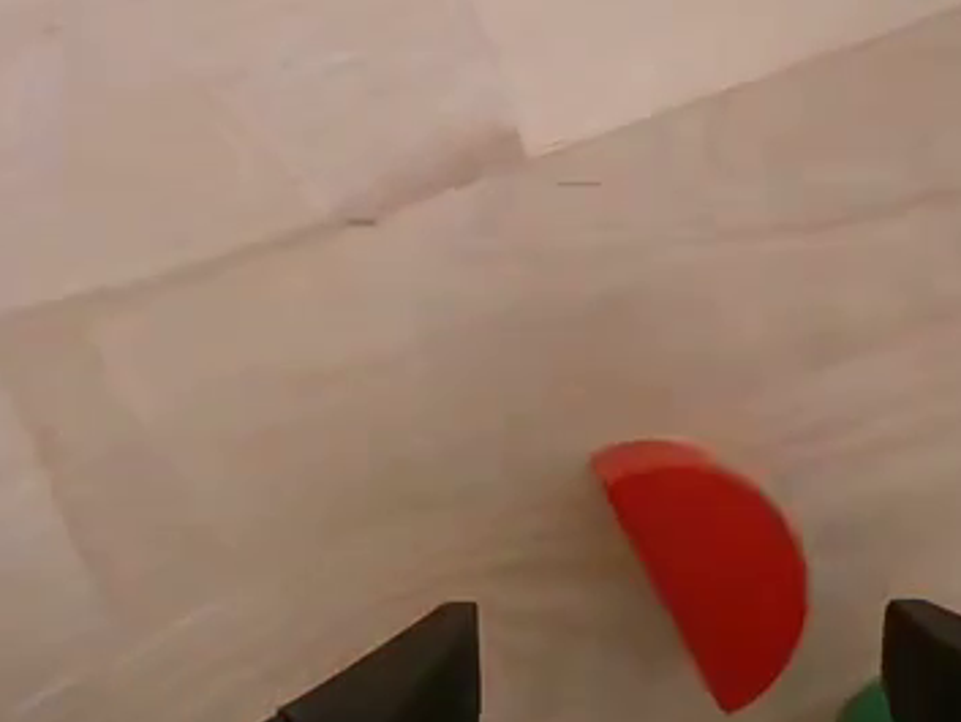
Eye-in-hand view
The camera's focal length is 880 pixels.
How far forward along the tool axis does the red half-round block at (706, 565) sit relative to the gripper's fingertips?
11 millimeters

